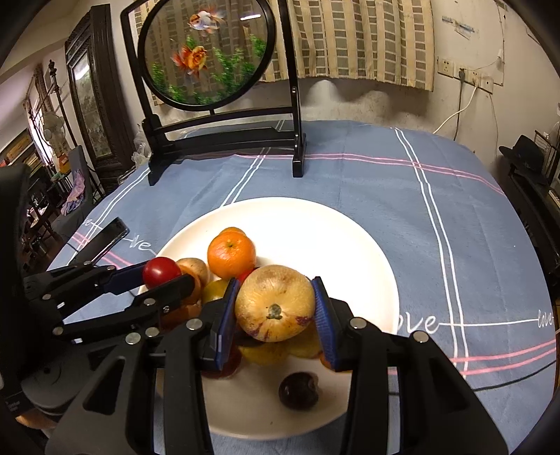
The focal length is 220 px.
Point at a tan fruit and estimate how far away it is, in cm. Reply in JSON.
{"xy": [275, 303], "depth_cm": 9.6}
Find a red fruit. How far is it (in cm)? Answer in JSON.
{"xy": [160, 271], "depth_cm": 13.7}
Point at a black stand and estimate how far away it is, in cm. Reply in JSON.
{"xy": [166, 152], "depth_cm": 45.7}
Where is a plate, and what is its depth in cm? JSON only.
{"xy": [310, 237], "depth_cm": 24.1}
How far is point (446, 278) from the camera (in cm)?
17.6
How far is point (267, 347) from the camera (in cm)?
14.0
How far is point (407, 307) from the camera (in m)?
0.17
